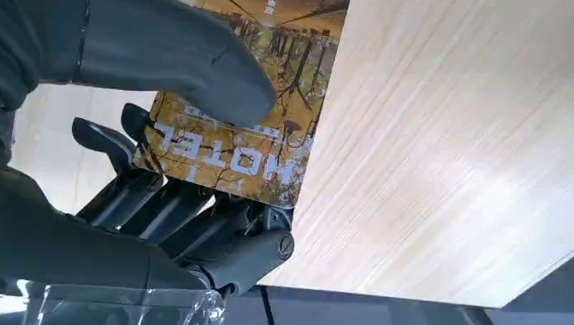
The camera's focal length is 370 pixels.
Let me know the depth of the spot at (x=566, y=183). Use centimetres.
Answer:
~39.1 centimetres
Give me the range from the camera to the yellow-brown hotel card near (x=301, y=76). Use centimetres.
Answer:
~12.4 centimetres
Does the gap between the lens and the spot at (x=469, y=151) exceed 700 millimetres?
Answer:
no
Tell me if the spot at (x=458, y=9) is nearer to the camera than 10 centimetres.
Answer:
no
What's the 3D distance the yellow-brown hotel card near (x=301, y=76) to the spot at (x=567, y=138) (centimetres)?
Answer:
~32.4 centimetres
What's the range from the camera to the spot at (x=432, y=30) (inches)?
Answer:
~8.6 inches
